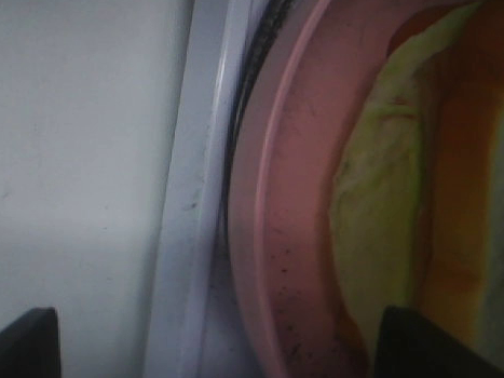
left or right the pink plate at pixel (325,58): Right
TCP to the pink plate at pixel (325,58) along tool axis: 9.0 cm
